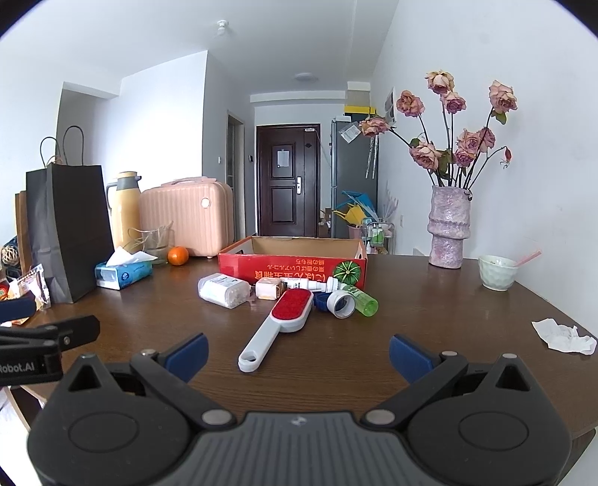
the point at 164,168 z-depth:
2.90 meters
est. distance the point at 164,168 to the point at 172,257:
2.73 meters
viewer distance to the point at 195,328:
0.43 meters
estimated depth of the point at 354,73:
3.09 meters
line length the point at 195,328 to the point at 355,45:
3.27 meters
camera range gap the point at 172,257 over the point at 503,286:
0.21 meters
the point at 278,65 depth:
3.12 meters
